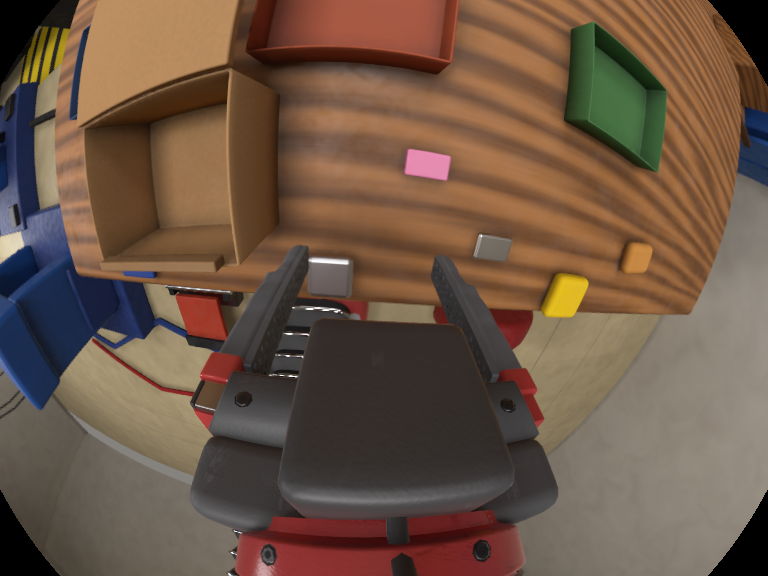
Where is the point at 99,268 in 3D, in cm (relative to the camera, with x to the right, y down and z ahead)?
(-55.1, -3.8, 28.7)

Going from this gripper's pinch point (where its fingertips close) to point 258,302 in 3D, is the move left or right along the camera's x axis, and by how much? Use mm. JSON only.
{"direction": "left", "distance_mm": 45}

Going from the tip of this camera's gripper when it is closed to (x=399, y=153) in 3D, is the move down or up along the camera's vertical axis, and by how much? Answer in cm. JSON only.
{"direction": "up", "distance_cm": 13.3}

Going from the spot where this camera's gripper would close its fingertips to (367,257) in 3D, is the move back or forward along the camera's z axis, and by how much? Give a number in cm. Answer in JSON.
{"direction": "forward", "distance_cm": 16.1}

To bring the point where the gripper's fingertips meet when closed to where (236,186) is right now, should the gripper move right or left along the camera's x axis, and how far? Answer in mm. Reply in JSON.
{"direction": "left", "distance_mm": 106}

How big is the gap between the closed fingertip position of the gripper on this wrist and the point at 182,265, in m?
0.158

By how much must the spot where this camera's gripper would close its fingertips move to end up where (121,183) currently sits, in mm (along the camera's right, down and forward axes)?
(-304, -107, 11)

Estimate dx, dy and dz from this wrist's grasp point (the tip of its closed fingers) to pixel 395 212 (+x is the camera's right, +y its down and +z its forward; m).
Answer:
(0.022, -0.072, 0.134)

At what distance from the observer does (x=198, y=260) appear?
174 mm

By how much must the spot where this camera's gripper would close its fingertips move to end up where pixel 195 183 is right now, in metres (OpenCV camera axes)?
(-0.231, -0.115, 0.085)

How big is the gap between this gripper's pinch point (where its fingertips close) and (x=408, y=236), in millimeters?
162

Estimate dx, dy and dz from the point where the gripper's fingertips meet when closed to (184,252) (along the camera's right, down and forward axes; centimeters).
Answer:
(-19.1, -1.8, 3.9)

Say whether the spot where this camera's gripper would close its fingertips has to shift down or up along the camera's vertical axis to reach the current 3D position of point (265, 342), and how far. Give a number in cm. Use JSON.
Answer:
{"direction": "down", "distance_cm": 3.8}

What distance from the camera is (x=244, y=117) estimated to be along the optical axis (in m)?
0.156

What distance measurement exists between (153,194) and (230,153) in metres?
0.230

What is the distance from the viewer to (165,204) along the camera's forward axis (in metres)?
0.258

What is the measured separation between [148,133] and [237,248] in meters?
0.259

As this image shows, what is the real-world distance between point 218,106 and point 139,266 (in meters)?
0.200

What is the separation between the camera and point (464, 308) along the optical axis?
11.6cm

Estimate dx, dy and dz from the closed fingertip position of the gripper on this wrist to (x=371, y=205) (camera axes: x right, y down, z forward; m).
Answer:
(-0.006, -0.079, 0.128)
